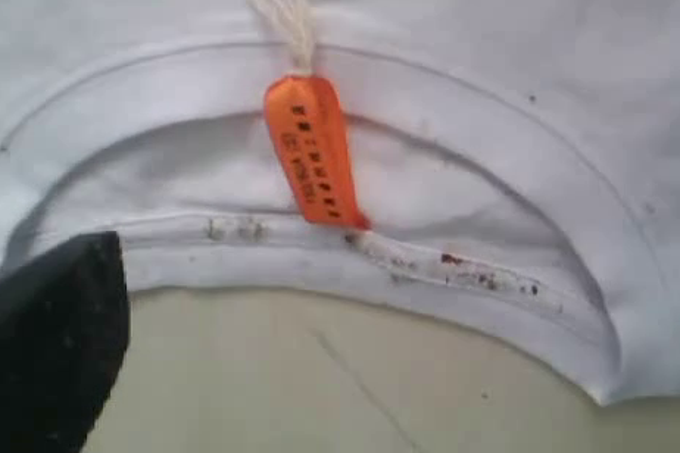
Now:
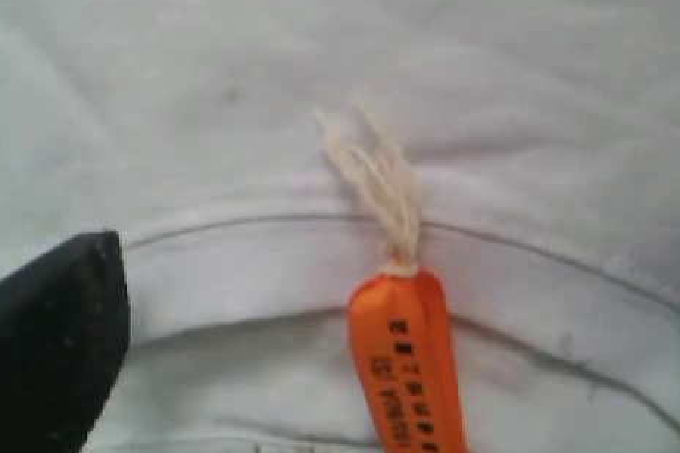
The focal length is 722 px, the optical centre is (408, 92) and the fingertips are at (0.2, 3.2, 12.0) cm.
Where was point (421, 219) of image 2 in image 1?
[317, 41]
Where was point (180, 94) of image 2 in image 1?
out of view
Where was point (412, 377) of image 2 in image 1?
[312, 148]
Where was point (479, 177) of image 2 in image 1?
[358, 10]
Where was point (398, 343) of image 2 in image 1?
[299, 123]
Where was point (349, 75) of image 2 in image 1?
out of view
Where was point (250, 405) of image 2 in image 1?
[204, 188]
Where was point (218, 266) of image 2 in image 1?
[173, 82]
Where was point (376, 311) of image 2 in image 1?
[282, 100]
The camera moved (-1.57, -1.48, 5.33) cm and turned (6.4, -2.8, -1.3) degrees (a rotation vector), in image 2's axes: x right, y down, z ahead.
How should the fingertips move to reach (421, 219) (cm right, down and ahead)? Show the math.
In image 1: (317, 41)
Lens distortion: small
With the camera's turn undone = (317, 41) rotated by (-6.4, 2.8, 1.3) degrees = (353, 120)
Disparity in y = 120 - 219 = -99 px
Pixels from centre = 120 - 92 = 28 px
Depth = (focal length * move down - pixels from centre * move ahead) / disparity = (722 * (-1.48) - 28 * 5.33) / (-99) = (-1068.56 - 149.24) / (-99) = -1217.8 / (-99) = 12.3 cm
Right of the camera = (x - centre x) * depth / focal length = (421 - 408) * 12.3 / 722 = 0.2 cm
Down from the camera = (y - centre y) * depth / focal length = (219 - 92) * 12.3 / 722 = 2.2 cm
From the fingertips = (right, down, depth) - fingertips = (0.2, 2.2, 12.3) - (0.2, 3.2, 12.0) = (0.0, -1.0, 0.3) cm
Between the fingers? maybe
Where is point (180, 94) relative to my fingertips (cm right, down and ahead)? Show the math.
In image 1: out of view, so can't triangulate
Depth ≈ 13.0 cm
Right of the camera = (x - centre x) * depth / focal length = (180 - 408) * 13.0 / 722 = -4.1 cm
Down from the camera = (y - centre y) * depth / focal length = (94 - 92) * 13.0 / 722 = 0.0 cm
From the fingertips = (right, down, depth) - fingertips = (-4.1, 0.0, 13.0) - (0.2, 3.2, 12.0) = (-4.3, -3.2, 1.0) cm
Between the fingers? no
